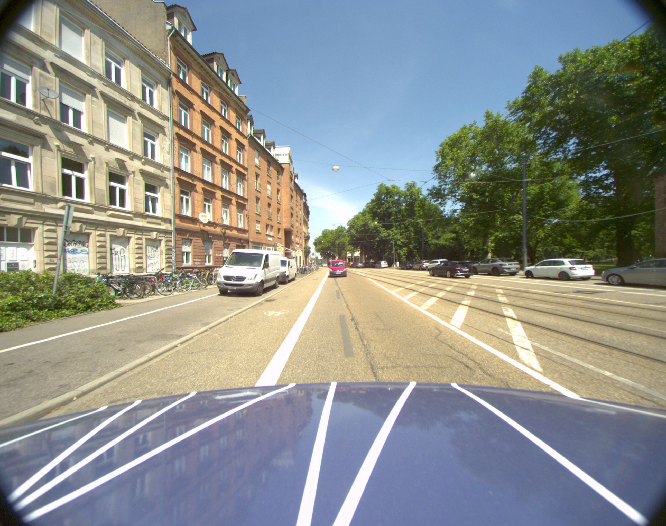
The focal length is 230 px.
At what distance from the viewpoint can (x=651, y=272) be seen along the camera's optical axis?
11.3 m

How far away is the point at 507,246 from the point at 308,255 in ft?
164

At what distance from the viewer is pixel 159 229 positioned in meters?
15.3

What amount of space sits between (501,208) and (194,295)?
40303 mm

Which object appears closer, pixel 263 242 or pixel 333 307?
pixel 333 307

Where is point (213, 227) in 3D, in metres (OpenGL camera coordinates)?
(-10.30, 3.28, -19.97)

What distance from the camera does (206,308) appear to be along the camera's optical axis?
883 centimetres

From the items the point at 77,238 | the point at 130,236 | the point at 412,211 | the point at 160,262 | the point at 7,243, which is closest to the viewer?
the point at 7,243

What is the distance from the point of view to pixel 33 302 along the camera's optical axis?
19.5 feet

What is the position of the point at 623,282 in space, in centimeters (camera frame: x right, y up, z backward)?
(1525, -89, -1231)

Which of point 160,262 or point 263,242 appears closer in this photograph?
point 160,262

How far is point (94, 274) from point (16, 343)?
9.40 m

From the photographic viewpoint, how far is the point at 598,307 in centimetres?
787

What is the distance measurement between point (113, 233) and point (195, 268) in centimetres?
584

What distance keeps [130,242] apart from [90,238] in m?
1.86

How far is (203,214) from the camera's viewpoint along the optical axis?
60.4 ft

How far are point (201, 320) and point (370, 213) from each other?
54.9 metres

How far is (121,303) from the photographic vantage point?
9.51 m

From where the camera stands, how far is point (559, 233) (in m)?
49.2

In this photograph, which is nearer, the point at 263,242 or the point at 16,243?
the point at 16,243

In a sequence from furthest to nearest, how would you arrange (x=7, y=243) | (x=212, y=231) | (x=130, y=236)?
(x=212, y=231), (x=130, y=236), (x=7, y=243)

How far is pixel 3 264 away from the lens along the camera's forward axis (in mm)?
9504

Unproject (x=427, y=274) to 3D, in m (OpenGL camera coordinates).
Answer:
(11.25, -1.05, -28.07)
